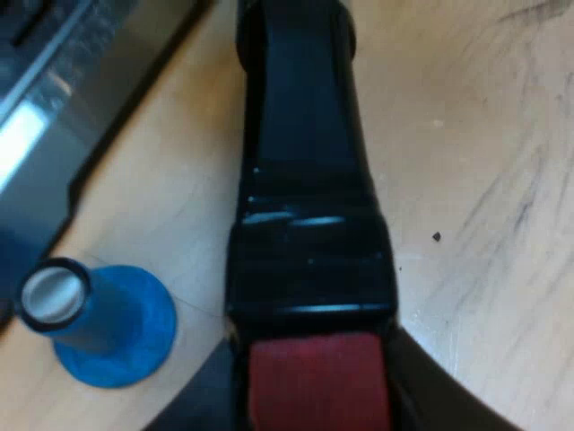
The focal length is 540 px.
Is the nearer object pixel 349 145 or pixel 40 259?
pixel 349 145

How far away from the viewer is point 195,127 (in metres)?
0.268

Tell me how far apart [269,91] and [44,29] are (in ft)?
0.515

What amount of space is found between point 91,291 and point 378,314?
119mm

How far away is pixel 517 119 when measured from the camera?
267 mm

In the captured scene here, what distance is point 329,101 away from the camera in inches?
4.02

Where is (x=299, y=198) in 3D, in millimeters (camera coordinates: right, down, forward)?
(1, -5, 90)

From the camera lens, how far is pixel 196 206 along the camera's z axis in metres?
0.255

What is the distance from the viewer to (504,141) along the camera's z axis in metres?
0.263

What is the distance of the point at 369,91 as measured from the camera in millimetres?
273

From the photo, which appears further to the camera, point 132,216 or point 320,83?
point 132,216

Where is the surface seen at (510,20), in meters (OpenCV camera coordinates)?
(0.113, -0.109, 0.286)

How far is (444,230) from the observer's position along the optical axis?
0.818ft

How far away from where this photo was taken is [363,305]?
0.266 feet

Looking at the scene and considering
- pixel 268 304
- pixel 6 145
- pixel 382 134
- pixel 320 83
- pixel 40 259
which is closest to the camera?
pixel 268 304

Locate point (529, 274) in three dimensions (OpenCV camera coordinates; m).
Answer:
(0.104, 0.020, 0.242)

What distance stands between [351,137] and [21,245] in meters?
0.173

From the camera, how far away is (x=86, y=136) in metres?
0.230

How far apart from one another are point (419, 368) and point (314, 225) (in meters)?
0.029

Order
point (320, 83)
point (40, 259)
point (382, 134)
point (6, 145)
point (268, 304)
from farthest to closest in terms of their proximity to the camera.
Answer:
point (382, 134), point (40, 259), point (6, 145), point (320, 83), point (268, 304)

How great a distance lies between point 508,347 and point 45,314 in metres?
0.180

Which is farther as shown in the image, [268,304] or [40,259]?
[40,259]

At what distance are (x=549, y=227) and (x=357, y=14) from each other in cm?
14.4
